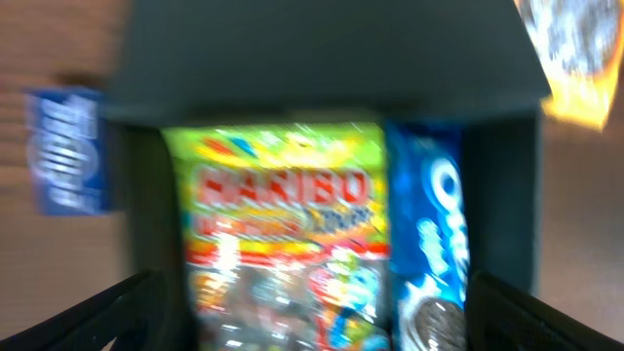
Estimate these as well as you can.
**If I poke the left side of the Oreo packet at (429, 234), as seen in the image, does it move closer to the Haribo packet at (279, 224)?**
no

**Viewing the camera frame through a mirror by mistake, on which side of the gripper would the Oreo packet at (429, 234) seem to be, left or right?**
left

